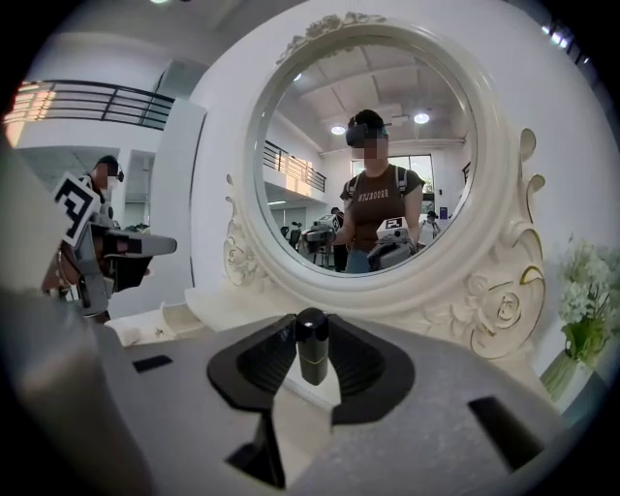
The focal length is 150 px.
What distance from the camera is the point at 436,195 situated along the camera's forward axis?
387.4 centimetres

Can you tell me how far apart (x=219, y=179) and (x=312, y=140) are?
540.9cm

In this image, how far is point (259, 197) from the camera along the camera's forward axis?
0.326 m

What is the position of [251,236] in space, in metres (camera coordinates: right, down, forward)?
(-0.128, -0.013, 0.297)

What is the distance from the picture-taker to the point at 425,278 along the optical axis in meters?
0.141

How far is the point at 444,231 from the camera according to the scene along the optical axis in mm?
150

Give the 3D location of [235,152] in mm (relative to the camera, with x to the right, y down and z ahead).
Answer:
(-201, -240, 325)

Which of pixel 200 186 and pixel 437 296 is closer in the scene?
pixel 437 296

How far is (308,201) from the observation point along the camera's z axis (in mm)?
5536

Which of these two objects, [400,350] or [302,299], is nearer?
[400,350]

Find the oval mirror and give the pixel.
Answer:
(490, 194)

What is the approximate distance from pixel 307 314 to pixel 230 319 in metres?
0.224

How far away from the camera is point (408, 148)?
4.107 meters

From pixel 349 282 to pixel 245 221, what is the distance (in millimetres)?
248

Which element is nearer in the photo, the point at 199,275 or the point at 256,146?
the point at 256,146

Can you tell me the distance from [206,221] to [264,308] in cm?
55.8

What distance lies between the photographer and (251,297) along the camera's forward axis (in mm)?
335

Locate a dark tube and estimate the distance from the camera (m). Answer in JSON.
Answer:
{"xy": [312, 346], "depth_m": 0.098}

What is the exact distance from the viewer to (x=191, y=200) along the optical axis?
0.757 metres
